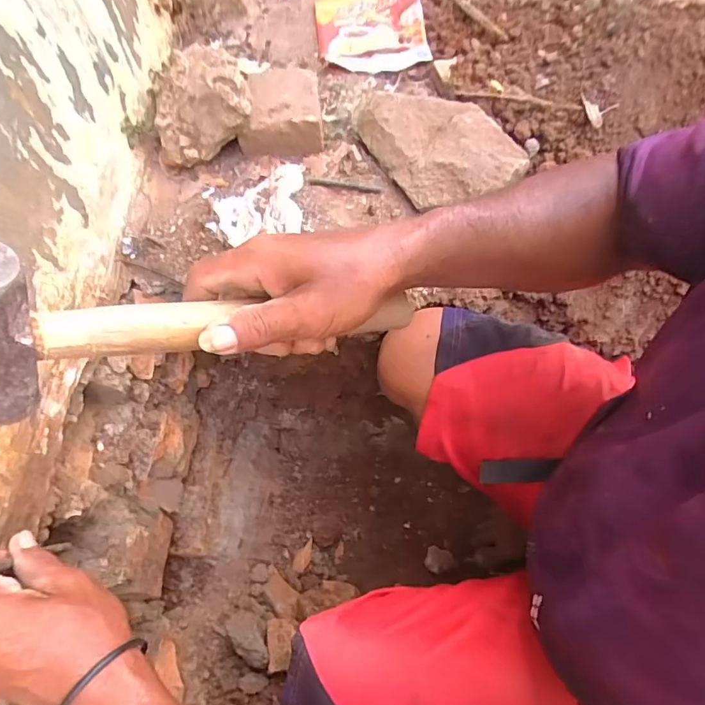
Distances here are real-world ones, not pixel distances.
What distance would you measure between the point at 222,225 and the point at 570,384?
427 millimetres

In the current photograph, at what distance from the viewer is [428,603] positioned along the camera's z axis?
1.365 feet

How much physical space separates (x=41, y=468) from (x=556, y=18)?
0.835 metres

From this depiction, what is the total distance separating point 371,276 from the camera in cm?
29.8

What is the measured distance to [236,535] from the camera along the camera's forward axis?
2.503 feet

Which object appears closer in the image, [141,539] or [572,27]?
[141,539]

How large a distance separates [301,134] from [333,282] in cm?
42.3

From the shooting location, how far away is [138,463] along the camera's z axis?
0.567 meters

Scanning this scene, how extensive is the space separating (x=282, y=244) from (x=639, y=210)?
243 mm

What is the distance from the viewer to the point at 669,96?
597mm

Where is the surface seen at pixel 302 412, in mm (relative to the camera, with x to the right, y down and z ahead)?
(-86, 110, 849)

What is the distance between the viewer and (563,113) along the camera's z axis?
2.023 ft

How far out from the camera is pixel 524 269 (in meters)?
0.365

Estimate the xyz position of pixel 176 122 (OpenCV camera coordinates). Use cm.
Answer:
(-21.0, -27.4, 62.1)

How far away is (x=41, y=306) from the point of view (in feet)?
1.518

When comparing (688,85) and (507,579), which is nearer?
(507,579)

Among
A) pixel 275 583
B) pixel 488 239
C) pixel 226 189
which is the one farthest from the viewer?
pixel 275 583

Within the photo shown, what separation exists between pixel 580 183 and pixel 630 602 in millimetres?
289

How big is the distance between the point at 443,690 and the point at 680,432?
27.0 centimetres

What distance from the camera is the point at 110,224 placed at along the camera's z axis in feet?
1.890

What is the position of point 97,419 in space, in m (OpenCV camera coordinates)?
(-0.292, 0.080, 0.566)

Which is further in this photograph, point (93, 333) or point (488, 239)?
point (488, 239)

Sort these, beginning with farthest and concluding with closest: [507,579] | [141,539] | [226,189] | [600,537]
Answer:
[226,189], [141,539], [507,579], [600,537]
